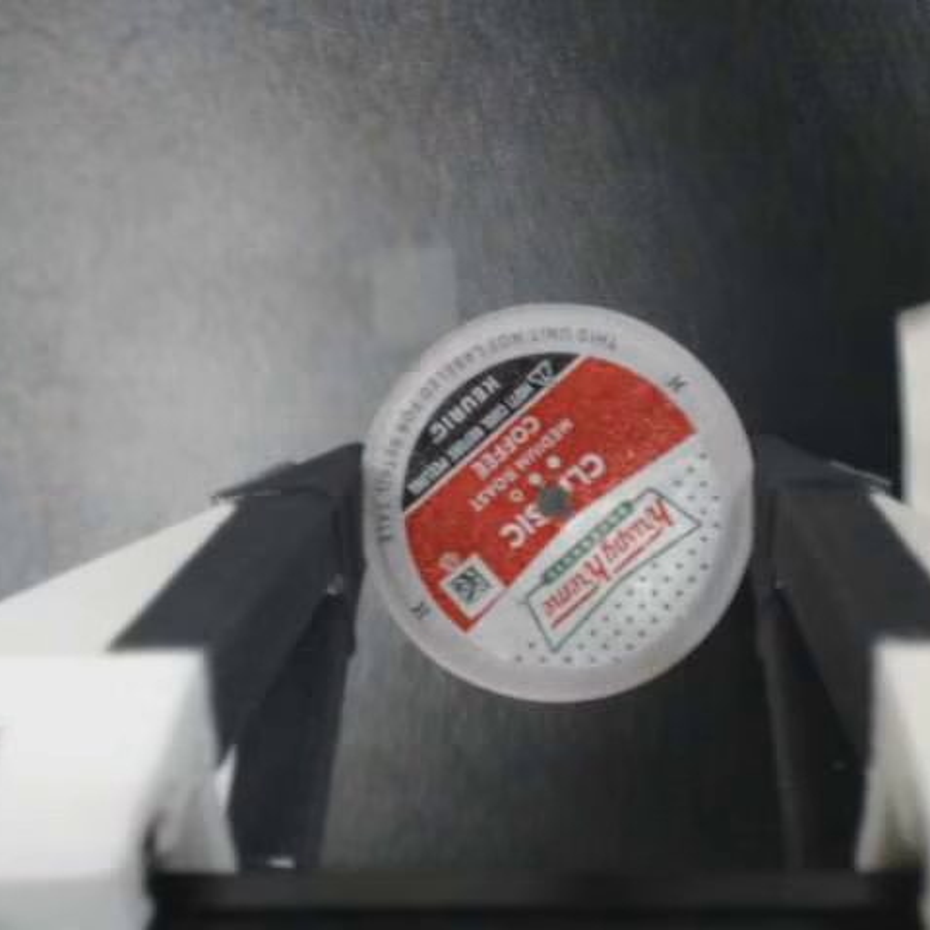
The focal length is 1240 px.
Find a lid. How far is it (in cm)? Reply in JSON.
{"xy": [558, 456], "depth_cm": 12.3}
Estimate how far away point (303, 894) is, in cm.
6.3
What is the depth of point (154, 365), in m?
0.274
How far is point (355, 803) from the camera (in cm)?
26.5
